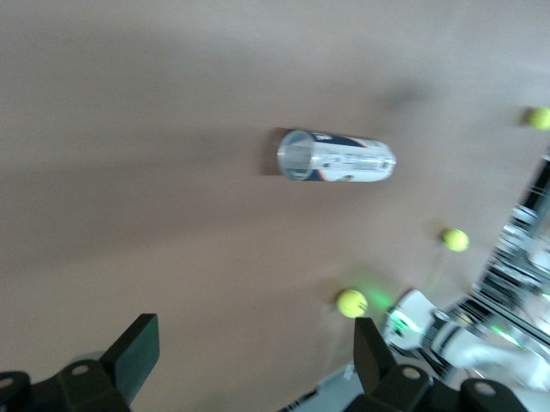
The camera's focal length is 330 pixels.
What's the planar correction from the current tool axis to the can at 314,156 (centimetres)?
6 centimetres to the right, 11 centimetres up

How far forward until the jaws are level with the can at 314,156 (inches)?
roughly 13 inches

